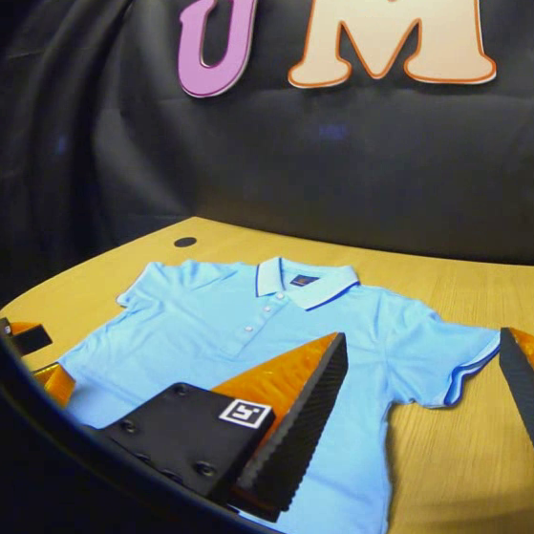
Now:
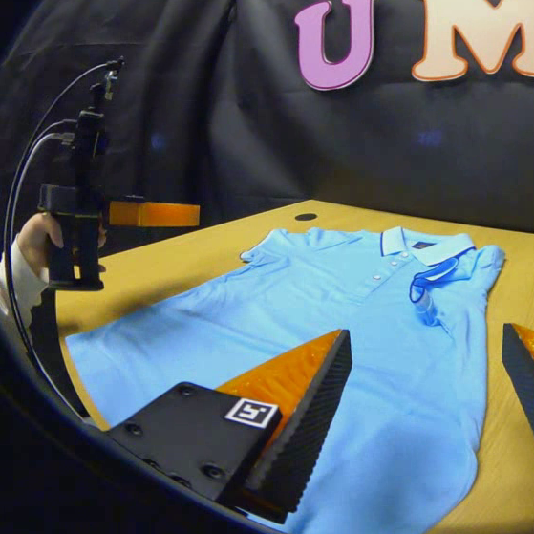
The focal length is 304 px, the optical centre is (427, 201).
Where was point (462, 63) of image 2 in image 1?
[346, 66]
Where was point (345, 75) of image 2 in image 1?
[220, 81]
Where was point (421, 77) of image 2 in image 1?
[298, 83]
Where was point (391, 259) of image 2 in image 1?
[265, 302]
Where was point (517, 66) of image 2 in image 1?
[408, 69]
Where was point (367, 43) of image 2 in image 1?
[244, 43]
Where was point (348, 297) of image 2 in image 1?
[219, 354]
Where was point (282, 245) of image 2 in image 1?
[157, 284]
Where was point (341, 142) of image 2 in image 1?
[217, 157]
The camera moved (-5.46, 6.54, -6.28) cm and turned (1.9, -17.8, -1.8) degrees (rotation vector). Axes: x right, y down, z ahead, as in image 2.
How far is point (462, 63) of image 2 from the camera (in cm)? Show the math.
Match in image 1: (346, 66)
Lens distortion: too large to triangulate
Depth by eye: about 56.8 cm
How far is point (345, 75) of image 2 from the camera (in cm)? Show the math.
Match in image 1: (220, 81)
Lens distortion: too large to triangulate
Depth by eye: about 66.6 cm
